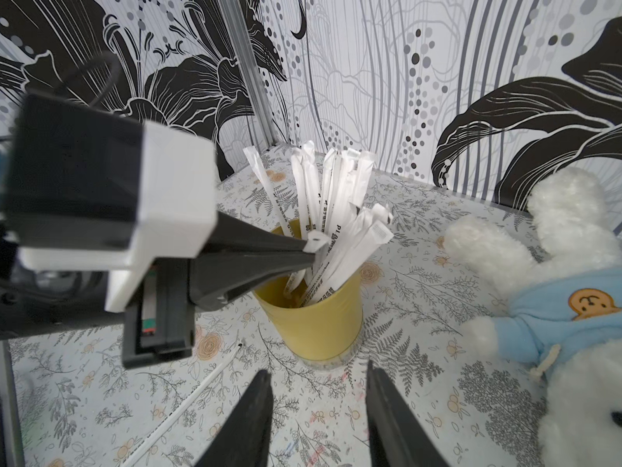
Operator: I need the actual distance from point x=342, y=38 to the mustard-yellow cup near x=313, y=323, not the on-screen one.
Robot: The vector from point x=342, y=38 to the mustard-yellow cup near x=313, y=323 has a length of 21 in.
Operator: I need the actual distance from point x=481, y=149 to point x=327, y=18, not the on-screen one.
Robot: The vector from point x=481, y=149 to point x=327, y=18 has a length of 15 in.
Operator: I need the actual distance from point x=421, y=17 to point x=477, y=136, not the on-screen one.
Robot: The vector from point x=421, y=17 to point x=477, y=136 has a length of 8 in.
